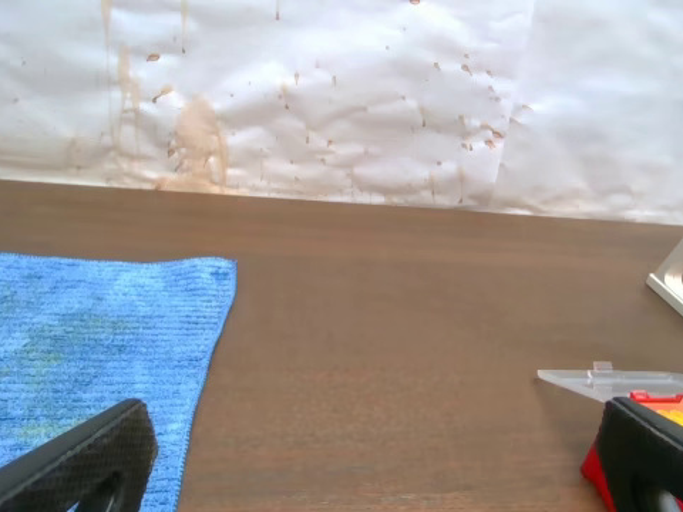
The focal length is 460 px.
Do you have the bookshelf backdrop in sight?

no

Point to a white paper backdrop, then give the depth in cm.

(x=346, y=100), 57 centimeters

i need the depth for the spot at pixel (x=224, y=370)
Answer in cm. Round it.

34 centimeters

